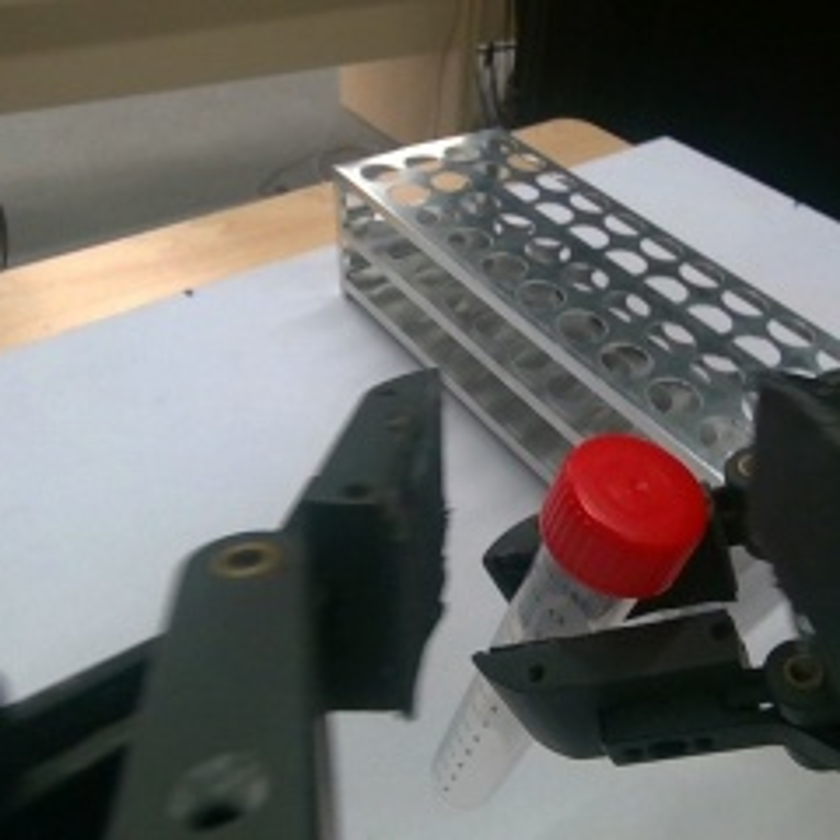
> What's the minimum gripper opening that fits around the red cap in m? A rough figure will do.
0.02 meters.
